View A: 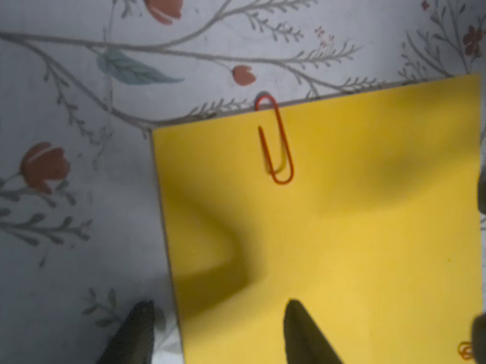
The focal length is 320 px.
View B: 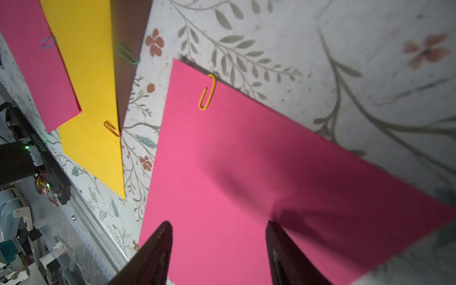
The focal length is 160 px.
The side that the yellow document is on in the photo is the left.
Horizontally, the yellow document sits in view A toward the right.
